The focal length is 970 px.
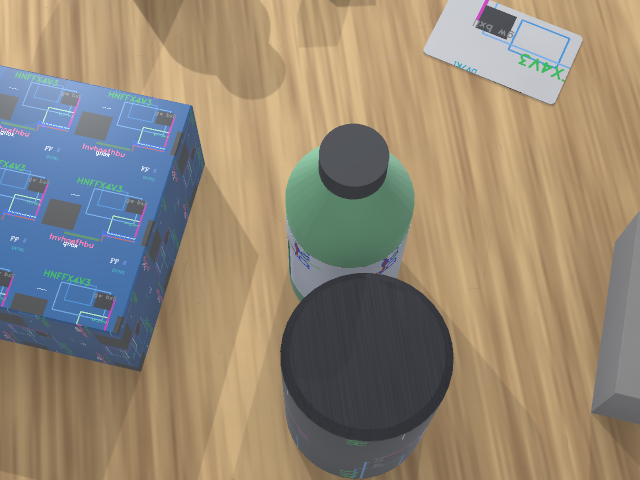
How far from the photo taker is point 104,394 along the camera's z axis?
515mm

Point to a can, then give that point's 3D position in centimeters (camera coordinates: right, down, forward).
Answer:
[363, 373], at (1.8, 5.6, 40.8)

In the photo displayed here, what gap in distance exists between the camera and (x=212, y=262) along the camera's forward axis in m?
0.544

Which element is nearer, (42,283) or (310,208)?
(310,208)

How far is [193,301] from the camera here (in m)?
0.535

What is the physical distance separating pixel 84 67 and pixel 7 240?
157 mm

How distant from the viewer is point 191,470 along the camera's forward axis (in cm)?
50.0

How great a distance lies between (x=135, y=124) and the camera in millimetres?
499

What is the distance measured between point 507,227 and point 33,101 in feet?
0.878

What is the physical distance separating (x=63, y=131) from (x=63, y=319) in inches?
3.96

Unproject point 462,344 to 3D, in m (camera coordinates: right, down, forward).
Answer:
(0.077, 0.057, 0.528)

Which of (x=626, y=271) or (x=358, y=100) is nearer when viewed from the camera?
(x=626, y=271)

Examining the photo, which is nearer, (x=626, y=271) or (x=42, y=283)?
(x=42, y=283)

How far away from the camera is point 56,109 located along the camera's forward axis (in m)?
0.502

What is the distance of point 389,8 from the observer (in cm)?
61.0

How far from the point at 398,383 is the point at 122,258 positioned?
0.499 feet

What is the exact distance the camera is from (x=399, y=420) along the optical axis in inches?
15.78

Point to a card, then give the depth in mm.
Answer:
(504,47), 599 mm

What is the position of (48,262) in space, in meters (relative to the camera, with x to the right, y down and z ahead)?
(-0.131, 0.011, 0.470)
